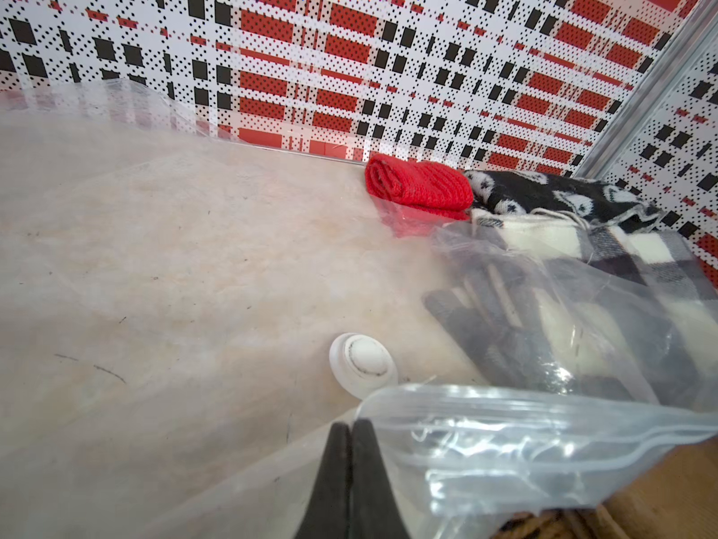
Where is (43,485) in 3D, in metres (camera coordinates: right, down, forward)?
(-0.148, 0.095, 0.137)

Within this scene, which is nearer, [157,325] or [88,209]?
[157,325]

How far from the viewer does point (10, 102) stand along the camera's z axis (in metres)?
0.360

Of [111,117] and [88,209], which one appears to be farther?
[111,117]

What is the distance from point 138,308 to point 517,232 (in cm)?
35.2

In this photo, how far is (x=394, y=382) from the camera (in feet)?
0.750

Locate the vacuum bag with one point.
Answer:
[520,448]

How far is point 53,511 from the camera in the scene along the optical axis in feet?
0.434

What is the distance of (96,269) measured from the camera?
22.6 centimetres

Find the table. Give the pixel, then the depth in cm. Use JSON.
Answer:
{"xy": [148, 279], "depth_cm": 23.2}

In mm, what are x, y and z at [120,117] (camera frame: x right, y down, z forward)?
(-332, -197, 404)

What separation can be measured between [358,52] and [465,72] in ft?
0.608

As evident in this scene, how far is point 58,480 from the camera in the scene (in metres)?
0.139

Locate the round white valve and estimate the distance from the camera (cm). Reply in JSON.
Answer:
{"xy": [363, 364], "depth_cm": 23.1}

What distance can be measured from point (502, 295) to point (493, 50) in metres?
0.418

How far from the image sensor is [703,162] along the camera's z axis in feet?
1.727

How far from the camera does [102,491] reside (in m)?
0.142

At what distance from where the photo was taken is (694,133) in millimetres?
537

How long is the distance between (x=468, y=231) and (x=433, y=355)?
156 mm

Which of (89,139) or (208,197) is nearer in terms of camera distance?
(208,197)
